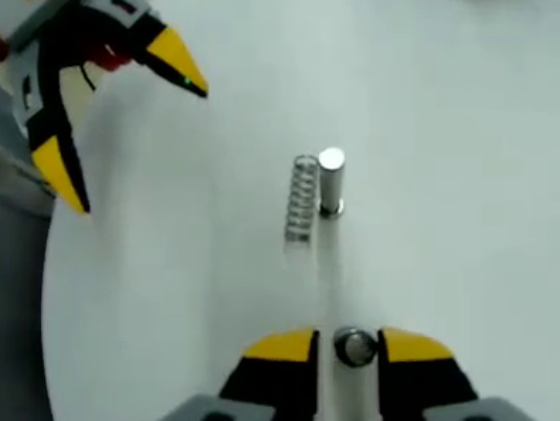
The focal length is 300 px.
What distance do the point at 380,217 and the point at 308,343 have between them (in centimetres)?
9.9

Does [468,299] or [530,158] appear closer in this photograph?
[468,299]

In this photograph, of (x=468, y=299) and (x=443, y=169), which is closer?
(x=468, y=299)

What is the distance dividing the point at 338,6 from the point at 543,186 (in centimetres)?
27.5

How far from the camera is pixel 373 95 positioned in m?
0.21

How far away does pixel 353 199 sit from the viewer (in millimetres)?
180

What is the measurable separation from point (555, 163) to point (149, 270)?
320 mm

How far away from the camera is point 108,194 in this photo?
0.21 m

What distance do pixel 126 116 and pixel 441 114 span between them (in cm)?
26.9

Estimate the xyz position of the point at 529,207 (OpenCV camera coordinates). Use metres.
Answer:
(0.175, 0.001, 0.158)

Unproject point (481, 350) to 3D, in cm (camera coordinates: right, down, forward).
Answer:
(11.2, 8.7, 13.3)

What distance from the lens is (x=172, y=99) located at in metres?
0.24

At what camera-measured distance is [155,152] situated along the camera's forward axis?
216mm

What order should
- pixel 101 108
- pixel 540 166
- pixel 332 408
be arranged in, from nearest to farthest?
pixel 332 408
pixel 540 166
pixel 101 108

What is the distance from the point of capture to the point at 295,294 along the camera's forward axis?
16.4cm

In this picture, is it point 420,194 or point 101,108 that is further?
point 101,108

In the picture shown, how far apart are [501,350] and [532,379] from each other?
0.04 m

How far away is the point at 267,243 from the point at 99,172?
160 mm

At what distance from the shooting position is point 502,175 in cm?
17.1

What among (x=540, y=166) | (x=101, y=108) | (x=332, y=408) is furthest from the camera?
(x=101, y=108)

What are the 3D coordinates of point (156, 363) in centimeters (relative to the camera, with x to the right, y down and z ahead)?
(-8.2, 9.4, 15.8)

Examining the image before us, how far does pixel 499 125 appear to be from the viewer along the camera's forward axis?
0.19 metres

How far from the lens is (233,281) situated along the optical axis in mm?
172
